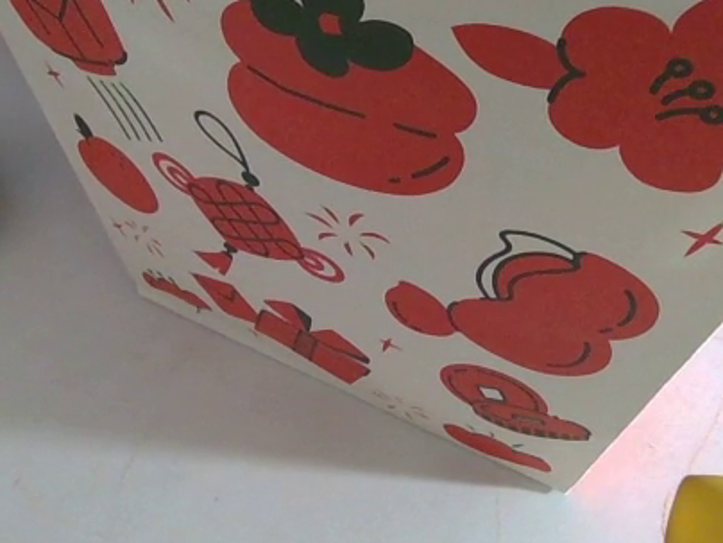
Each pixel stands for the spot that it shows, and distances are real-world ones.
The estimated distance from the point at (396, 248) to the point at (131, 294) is 189 mm.
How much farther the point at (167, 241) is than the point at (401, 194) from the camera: 90 mm.
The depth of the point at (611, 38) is 111 mm.
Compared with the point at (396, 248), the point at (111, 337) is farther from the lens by 132 mm.
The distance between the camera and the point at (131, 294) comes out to 334 mm.
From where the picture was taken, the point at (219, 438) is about 296 mm away.
